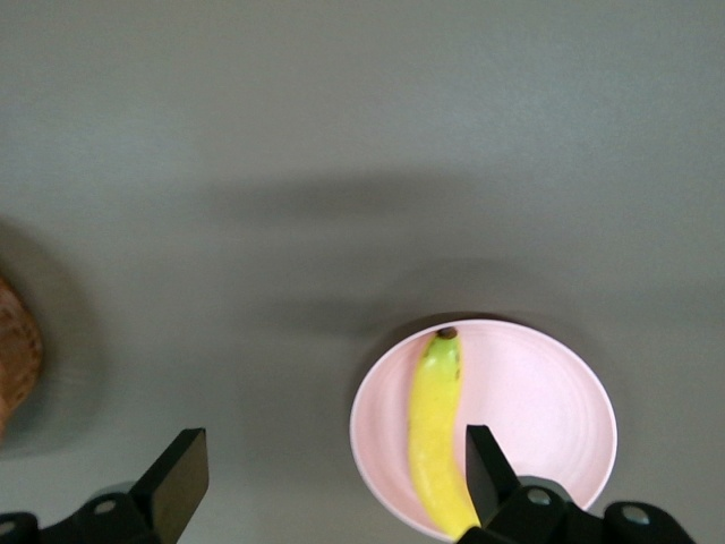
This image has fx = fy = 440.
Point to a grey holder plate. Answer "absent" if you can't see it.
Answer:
absent
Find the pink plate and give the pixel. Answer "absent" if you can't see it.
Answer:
column 544, row 409
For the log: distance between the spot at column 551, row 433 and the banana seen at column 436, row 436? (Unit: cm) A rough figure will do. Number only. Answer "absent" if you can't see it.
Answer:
9
